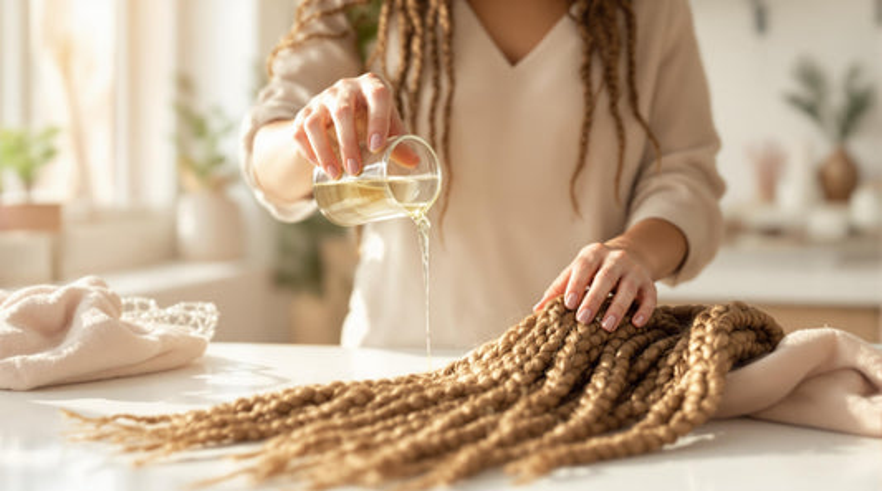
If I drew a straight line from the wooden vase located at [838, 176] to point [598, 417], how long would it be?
roughly 1.67 m
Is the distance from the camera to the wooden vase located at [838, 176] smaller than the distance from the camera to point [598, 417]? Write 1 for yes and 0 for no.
0
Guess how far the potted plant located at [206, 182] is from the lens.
roughly 2.75 m
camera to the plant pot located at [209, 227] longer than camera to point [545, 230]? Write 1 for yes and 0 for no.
1
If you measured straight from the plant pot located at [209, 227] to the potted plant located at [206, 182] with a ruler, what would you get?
roughly 0.08 m
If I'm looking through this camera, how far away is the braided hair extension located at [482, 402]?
roughly 1.21 m
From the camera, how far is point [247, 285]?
roughly 2.77 m
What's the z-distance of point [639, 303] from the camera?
roughly 1.32 m
